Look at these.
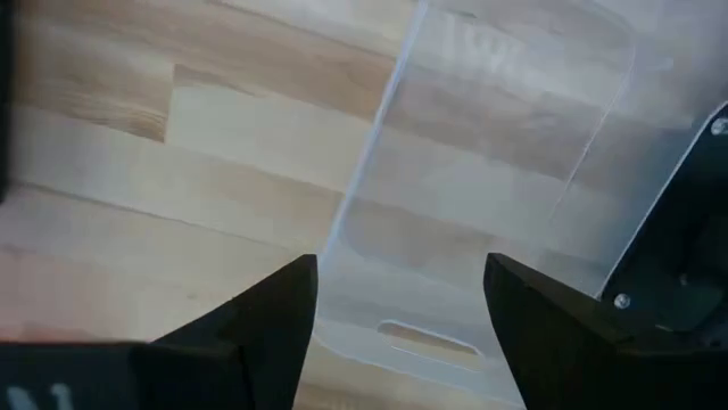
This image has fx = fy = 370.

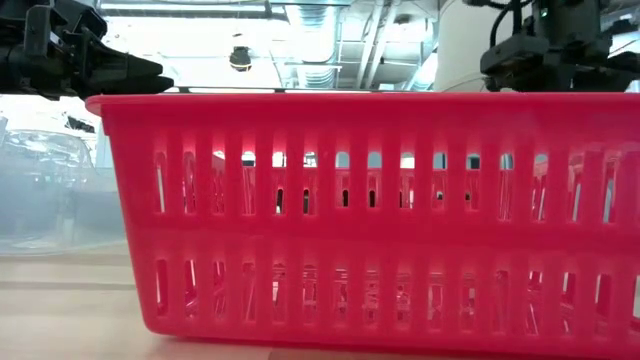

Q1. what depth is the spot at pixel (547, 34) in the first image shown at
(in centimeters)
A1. approximately 20.5 centimeters

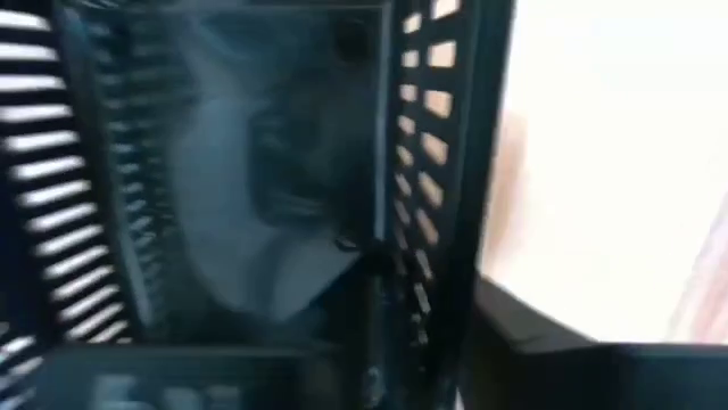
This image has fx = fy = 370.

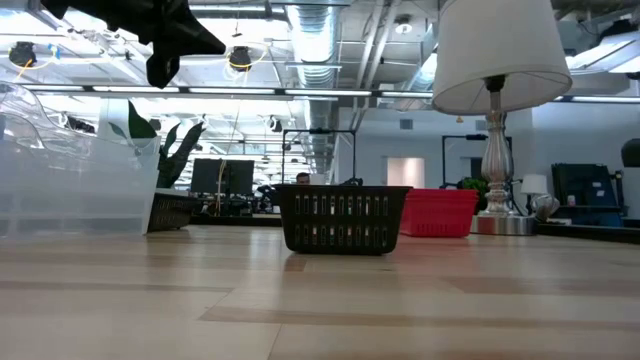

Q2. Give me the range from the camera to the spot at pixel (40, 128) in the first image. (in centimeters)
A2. approximately 20.2 centimeters

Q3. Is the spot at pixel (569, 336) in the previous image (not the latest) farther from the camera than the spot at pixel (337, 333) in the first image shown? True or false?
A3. false

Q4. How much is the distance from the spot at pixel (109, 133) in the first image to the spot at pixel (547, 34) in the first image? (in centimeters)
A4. approximately 25.2 centimeters

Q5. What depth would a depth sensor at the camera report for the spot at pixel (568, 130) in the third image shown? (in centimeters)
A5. approximately 9.9 centimeters

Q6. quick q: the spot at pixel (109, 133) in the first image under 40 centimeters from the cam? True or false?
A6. true

